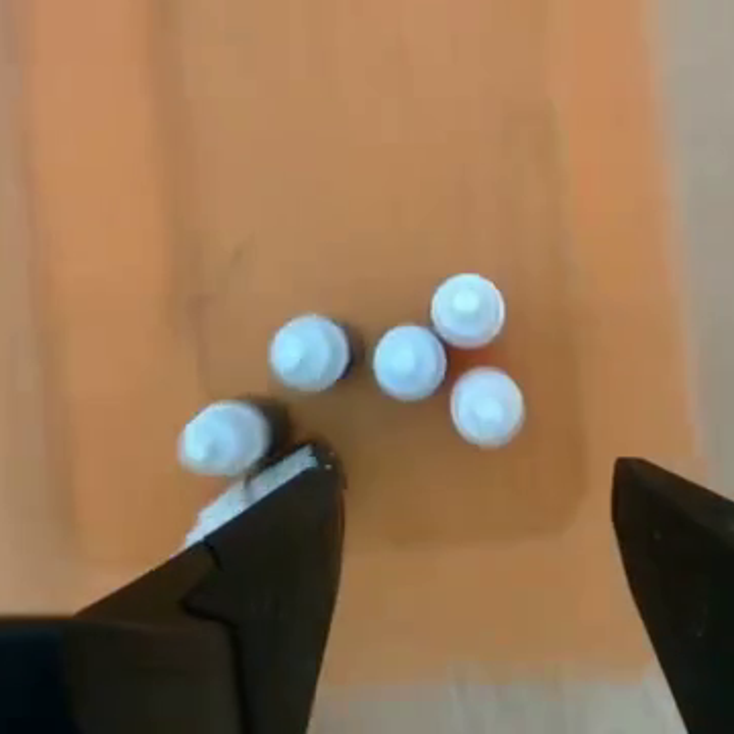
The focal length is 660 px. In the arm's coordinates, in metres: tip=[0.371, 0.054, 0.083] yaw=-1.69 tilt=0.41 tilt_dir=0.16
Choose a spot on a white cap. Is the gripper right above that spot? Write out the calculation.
White cap: at (484, 396)
Spot straight below the gripper: (486, 449)
Gap right in the image ~ -0.001 m
Gap up in the image ~ 0.014 m
Image right, in the arm's axes = (cos(yaw), sin(yaw)) = (cos(-1.69), sin(-1.69)) = (-0.119, -0.993)
Image up, in the arm's axes = (-sin(yaw), cos(yaw)) = (0.993, -0.119)
Move = gap right * image right + gap up * image up = -0.001 * (-0.119, -0.993) + 0.014 * (0.993, -0.119) = (0.014, -0.001) m
Goal = tip + move = (0.371, 0.054) + (0.014, -0.001) = (0.385, 0.053) m
Distance to move = sqrt(0.014**2 + (-0.001)**2) = 0.014 m
Lined up (within 0.02 m)? 0.014 < 0.02, so yes
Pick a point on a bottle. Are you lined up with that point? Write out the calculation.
Bottle: at (465, 298)
Spot straight below the gripper: (486, 449)
Gap right in the image ~ -0.005 m
Gap up in the image ~ 0.039 m
Image right, in the arm's axes = (cos(yaw), sin(yaw)) = (cos(-1.69), sin(-1.69)) = (-0.119, -0.993)
Image up, in the arm's axes = (-sin(yaw), cos(yaw)) = (0.993, -0.119)
Move = gap right * image right + gap up * image up = -0.005 * (-0.119, -0.993) + 0.039 * (0.993, -0.119) = (0.039, 0.000) m
Goal = tip + move = (0.371, 0.054) + (0.039, 0.000) = (0.410, 0.054) m
Distance to move = sqrt(0.039**2 + 0.000**2) = 0.039 m
Lined up (within 0.02 m)? 0.039 >= 0.02, so no
